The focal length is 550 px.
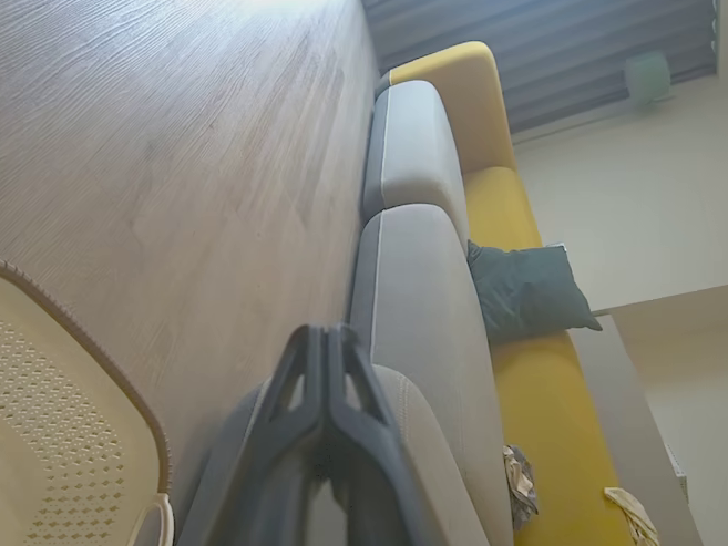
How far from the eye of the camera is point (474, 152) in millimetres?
2885

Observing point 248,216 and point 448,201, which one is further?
point 448,201

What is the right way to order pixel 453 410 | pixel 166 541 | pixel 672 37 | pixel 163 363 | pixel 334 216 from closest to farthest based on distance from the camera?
pixel 166 541
pixel 163 363
pixel 453 410
pixel 334 216
pixel 672 37

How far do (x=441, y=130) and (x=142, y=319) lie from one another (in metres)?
1.816

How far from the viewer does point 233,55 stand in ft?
4.141

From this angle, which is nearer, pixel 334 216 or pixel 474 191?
pixel 334 216

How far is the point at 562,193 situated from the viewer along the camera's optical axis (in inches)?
118.89

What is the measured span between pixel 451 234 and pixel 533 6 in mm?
2128

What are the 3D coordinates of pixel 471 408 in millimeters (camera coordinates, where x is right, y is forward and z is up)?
(241, 1239, -305)

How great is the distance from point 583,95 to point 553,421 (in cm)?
250.9

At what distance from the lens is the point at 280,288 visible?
4.048 ft

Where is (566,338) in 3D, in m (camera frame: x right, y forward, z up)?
(0.727, 1.990, -0.235)

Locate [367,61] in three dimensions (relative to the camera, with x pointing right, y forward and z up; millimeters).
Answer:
(14, 2869, 1116)

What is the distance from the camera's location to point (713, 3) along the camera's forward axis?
3.069m

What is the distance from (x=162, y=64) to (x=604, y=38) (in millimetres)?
3075

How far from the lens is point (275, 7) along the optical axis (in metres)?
1.635

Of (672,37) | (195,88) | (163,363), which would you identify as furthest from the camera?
(672,37)

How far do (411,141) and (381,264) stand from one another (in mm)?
734

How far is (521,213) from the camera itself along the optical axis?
250.4 cm

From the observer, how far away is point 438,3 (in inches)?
125.76

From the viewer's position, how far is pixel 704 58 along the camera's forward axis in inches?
128.06

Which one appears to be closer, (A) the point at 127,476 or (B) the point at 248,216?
(A) the point at 127,476

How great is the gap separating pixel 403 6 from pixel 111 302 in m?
3.022
